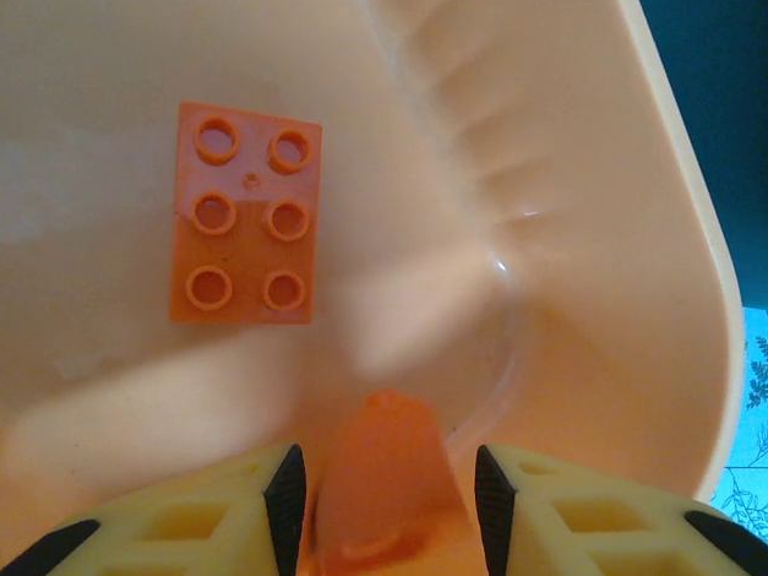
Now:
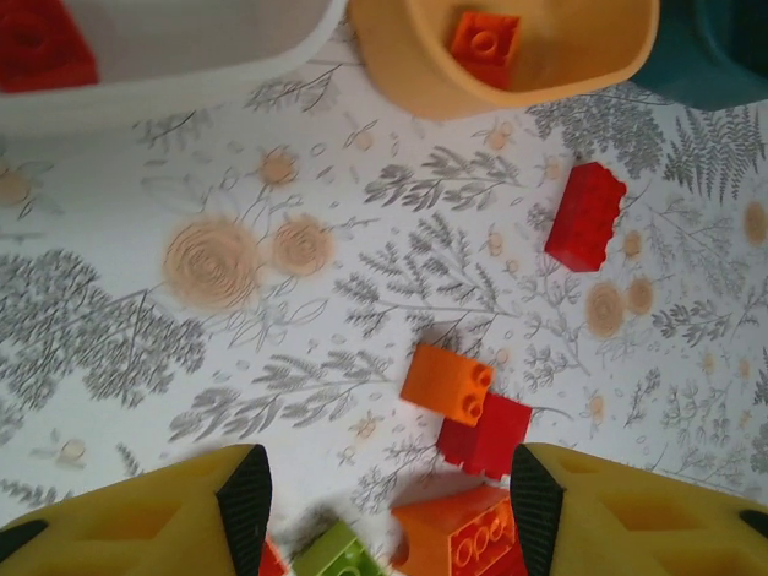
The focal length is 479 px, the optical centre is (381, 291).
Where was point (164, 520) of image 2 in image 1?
on the gripper
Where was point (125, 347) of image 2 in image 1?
out of view
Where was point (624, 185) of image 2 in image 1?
hidden
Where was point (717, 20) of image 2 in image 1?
out of view
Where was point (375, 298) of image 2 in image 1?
out of view
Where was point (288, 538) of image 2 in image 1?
out of view
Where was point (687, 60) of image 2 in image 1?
out of view
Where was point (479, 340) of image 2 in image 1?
out of view
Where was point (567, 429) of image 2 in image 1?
out of view
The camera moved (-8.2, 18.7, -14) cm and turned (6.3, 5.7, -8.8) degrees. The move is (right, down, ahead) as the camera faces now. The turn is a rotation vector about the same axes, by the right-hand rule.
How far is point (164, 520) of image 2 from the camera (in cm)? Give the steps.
Match in image 1: it moves with the camera, so can't triangulate
Estimated depth ≈ 7.0 cm
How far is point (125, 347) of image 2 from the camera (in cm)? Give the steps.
Match in image 1: out of view, so can't triangulate
Estimated depth ≈ 19.5 cm
